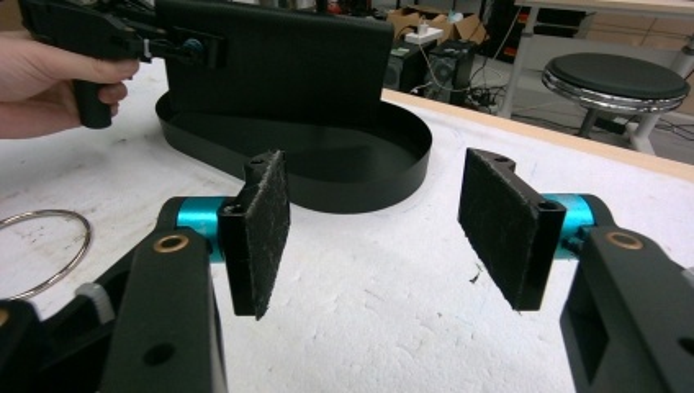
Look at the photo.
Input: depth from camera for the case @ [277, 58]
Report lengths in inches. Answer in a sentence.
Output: From where the picture was taken, the case @ [277, 58] is about 11.6in away.
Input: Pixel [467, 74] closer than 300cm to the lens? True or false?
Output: True.
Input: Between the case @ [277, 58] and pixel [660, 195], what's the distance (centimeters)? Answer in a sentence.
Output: As the crow flies, the case @ [277, 58] to pixel [660, 195] is 34.4cm.
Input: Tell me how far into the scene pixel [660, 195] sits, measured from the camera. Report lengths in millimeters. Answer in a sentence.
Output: The depth of pixel [660, 195] is 301mm.
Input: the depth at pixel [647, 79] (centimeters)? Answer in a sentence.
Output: In camera coordinates, pixel [647, 79] has a depth of 85.4cm.
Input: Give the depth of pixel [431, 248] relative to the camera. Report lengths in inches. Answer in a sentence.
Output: The distance between the lens and pixel [431, 248] is 9.8in.
